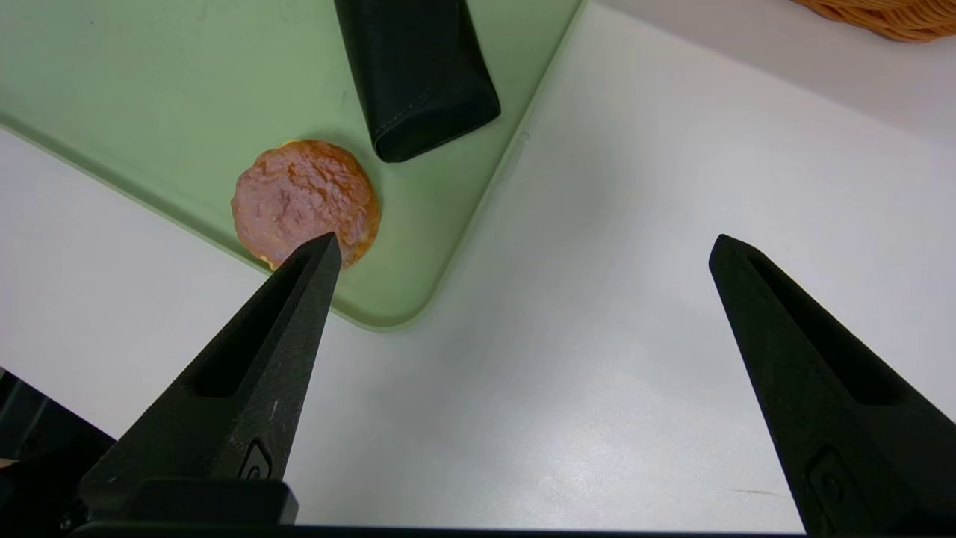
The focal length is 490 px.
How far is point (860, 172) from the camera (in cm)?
25.6
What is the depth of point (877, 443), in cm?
6.5
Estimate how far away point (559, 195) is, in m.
0.275
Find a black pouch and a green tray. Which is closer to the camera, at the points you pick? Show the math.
Black pouch: at (420, 72), depth: about 24.9 cm
Green tray: at (157, 88), depth: about 30.6 cm
Depths: 24.9 < 30.6
Answer: black pouch
